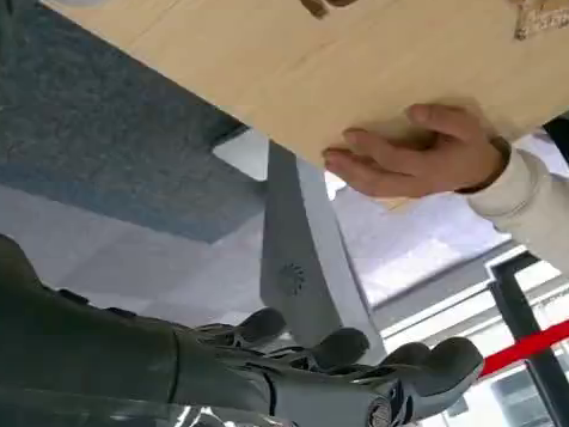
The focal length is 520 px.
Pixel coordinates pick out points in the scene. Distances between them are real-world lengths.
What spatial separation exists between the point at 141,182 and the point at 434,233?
67.00 inches

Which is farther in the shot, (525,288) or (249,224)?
(525,288)

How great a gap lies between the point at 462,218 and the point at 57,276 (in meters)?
1.976

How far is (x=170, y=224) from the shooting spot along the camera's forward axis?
2026mm

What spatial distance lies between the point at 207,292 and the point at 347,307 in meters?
1.494

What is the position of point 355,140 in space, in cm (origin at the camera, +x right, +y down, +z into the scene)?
(6.6, -6.6, 46.7)

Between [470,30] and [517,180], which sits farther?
[517,180]

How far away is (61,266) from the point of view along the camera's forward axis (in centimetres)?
209.5

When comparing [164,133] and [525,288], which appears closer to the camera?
[164,133]

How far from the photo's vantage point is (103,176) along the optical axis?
5.467 feet

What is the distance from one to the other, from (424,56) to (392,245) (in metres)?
2.469

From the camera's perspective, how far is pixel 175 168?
5.649ft

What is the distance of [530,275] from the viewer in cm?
348.6

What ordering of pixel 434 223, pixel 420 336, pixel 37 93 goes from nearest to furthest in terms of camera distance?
pixel 37 93
pixel 434 223
pixel 420 336

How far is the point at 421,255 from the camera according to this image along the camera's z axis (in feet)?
10.093

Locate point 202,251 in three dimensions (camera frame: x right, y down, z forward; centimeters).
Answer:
(-34.7, 16.7, 229.5)

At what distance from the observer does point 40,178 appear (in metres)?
1.607

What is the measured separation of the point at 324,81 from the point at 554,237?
368mm

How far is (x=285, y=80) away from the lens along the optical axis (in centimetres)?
39.4

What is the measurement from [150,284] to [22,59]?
139.3 centimetres

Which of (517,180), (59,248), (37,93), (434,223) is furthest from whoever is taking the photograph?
(434,223)

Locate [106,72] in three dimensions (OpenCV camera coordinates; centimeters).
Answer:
(-42.6, -34.3, 131.2)

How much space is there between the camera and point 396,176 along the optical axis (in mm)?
482
